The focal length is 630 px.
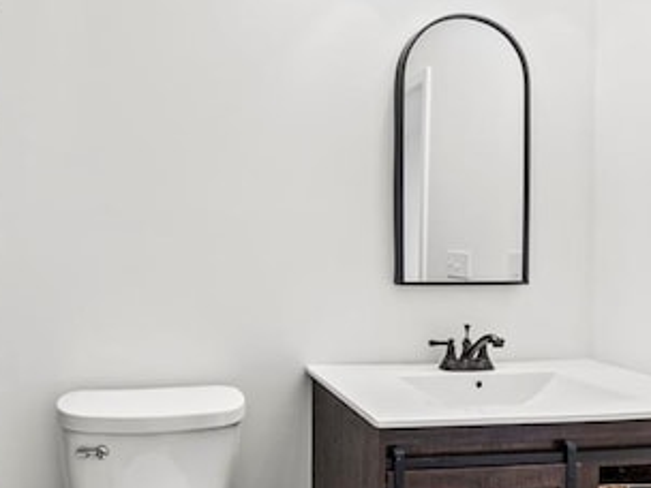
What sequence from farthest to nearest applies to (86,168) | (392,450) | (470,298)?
(470,298)
(86,168)
(392,450)

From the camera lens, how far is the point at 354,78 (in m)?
1.86

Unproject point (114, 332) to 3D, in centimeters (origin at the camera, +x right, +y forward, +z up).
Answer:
(-58, 162, -24)

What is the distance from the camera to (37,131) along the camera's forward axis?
5.12 ft

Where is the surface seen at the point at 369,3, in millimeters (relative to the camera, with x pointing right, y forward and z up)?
(109, 1871, 692)

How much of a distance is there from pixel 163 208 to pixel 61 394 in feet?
1.87

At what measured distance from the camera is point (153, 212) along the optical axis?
167 cm

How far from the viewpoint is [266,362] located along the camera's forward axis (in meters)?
1.77

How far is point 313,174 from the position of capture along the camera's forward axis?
5.96 ft

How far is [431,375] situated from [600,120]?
0.96m

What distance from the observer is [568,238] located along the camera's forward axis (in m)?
2.08

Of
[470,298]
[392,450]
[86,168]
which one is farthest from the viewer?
[470,298]

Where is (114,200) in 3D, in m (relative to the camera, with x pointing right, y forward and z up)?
(-0.58, 1.63, 0.12)

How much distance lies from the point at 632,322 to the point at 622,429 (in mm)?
544

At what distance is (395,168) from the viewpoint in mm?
1884

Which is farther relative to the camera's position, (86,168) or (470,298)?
(470,298)

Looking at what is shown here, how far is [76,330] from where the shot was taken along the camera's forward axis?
5.22 feet

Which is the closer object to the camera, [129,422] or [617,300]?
[129,422]

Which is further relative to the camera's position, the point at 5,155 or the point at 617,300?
the point at 617,300

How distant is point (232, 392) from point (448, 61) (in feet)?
3.72

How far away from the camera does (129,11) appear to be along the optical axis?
64.8 inches

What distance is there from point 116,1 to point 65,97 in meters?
0.30

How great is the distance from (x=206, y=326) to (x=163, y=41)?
0.79 metres
